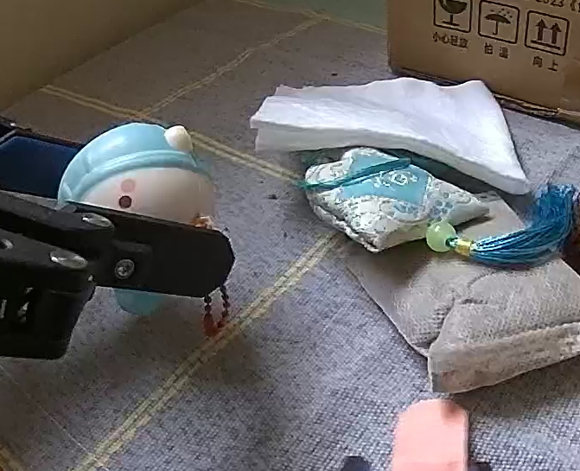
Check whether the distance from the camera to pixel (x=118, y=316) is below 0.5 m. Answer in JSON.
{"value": true}
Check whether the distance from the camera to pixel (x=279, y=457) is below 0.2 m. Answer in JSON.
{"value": true}
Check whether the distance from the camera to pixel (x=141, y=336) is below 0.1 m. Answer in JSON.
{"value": false}
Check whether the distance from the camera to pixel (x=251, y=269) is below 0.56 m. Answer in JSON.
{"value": true}
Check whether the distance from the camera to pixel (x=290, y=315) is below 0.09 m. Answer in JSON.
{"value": false}
